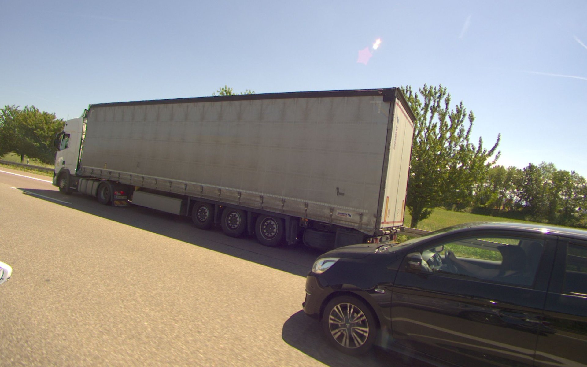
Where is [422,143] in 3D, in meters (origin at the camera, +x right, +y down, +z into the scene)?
(2.68, -0.98, 6.32)

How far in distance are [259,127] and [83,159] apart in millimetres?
9835

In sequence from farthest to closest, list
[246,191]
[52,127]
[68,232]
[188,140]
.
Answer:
[52,127] → [188,140] → [246,191] → [68,232]

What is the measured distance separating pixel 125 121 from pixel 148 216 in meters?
3.96

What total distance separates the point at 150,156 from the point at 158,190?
1.34m

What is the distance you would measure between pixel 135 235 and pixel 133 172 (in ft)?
16.4

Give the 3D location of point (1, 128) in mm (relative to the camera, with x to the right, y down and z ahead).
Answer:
(-46906, -9760, 48162)

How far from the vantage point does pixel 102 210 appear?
10.8 m

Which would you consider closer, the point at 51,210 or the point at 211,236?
the point at 211,236

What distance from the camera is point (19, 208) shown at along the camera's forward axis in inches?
351

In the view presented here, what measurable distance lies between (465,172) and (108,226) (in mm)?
16445

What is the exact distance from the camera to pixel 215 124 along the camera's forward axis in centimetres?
935

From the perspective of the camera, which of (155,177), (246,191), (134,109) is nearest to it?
(246,191)

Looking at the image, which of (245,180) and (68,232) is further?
(245,180)

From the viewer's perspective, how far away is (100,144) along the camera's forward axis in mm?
12787

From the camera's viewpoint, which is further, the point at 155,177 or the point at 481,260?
the point at 155,177

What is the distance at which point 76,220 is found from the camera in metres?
8.23

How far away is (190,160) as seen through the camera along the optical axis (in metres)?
9.80

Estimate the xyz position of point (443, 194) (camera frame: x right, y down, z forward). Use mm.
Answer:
(8758, 134, 17737)

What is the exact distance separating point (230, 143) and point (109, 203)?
26.4 feet

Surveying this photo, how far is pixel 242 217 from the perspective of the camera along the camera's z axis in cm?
880

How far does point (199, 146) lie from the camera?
380 inches

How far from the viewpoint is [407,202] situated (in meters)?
6.32
